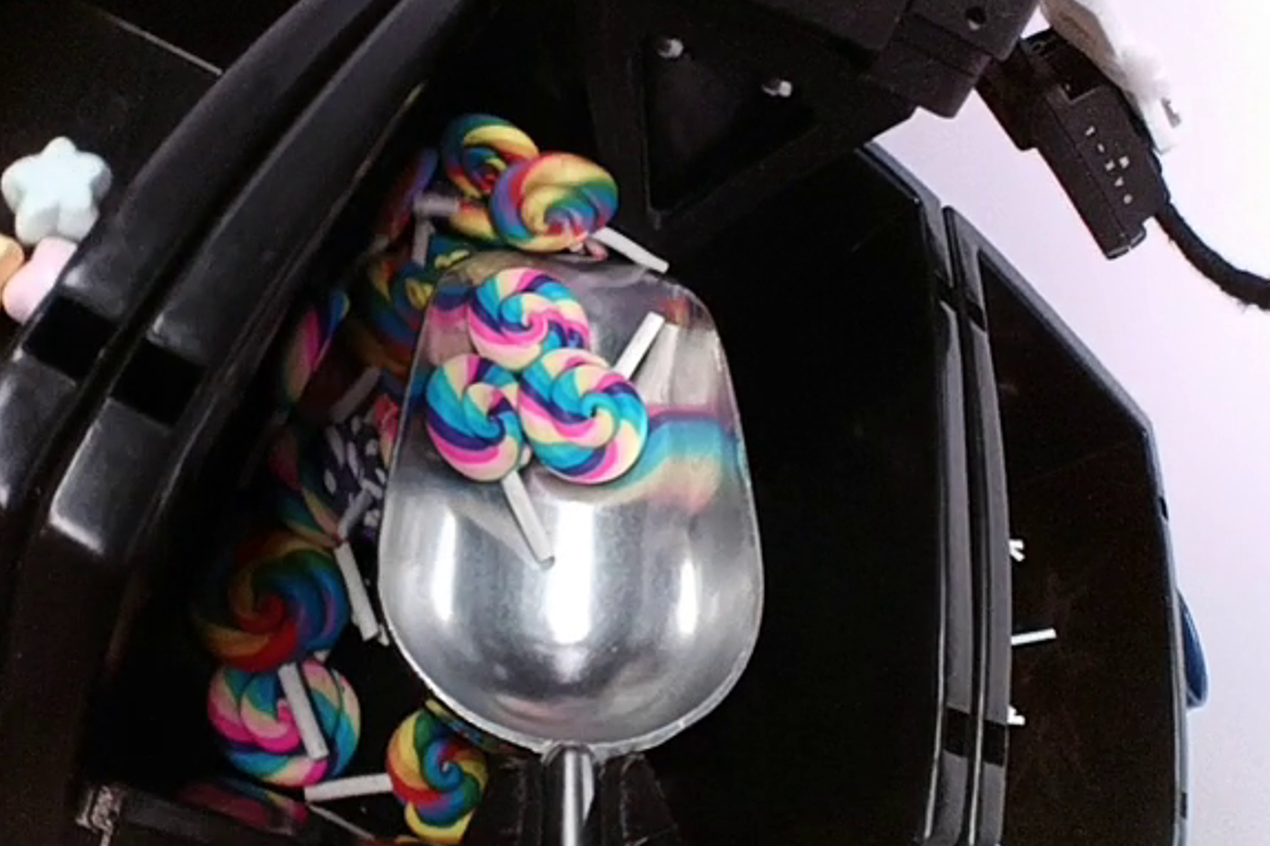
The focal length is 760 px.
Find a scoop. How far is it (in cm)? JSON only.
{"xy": [590, 654], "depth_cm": 11.0}
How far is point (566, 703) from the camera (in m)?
0.102
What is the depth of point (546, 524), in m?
0.125
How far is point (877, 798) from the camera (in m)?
0.095
